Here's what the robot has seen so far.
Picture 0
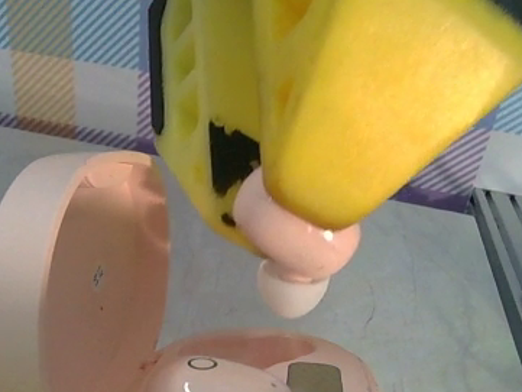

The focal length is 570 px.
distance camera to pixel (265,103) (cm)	8.4
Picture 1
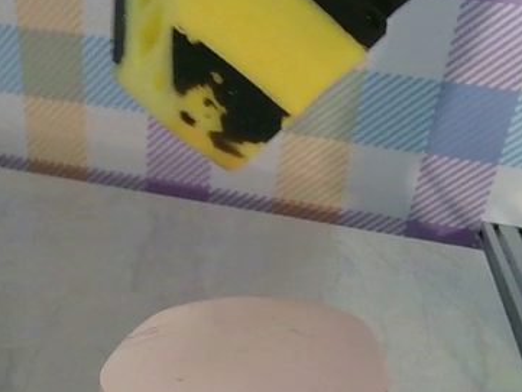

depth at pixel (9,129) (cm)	78.7
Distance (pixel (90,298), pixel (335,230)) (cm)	29.6
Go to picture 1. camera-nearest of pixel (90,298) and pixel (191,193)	pixel (90,298)
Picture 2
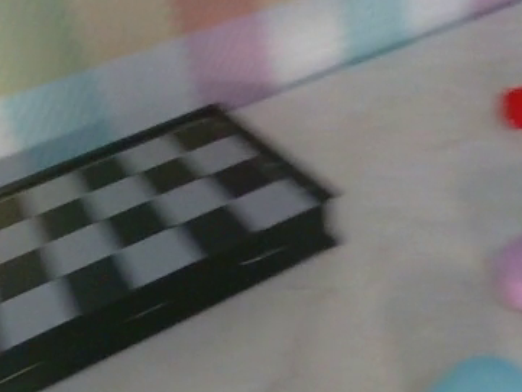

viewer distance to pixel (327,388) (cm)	29.4
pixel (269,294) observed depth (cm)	35.8
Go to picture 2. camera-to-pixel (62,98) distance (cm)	51.7
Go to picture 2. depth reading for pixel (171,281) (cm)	32.8
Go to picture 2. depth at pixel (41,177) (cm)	44.3
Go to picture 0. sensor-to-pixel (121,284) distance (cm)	9.1
